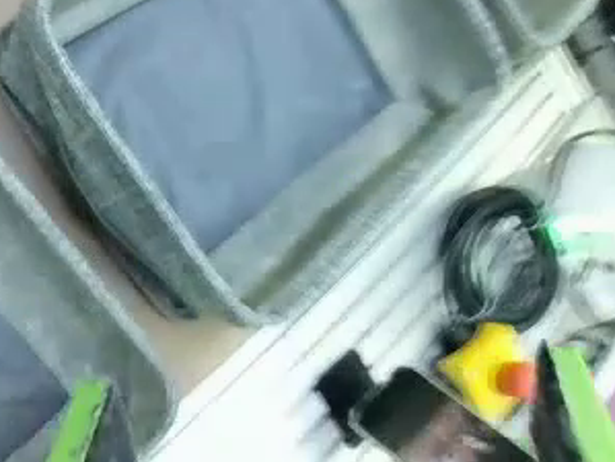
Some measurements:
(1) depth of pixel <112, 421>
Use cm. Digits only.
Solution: 13.0
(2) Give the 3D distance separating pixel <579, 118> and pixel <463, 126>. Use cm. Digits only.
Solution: 47.6
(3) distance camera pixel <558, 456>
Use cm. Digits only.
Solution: 12.3
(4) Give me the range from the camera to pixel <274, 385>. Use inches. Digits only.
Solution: 26.1
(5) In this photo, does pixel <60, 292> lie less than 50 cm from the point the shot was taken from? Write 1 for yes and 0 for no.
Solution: 1
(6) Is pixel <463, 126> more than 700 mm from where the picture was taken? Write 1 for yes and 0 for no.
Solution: 0
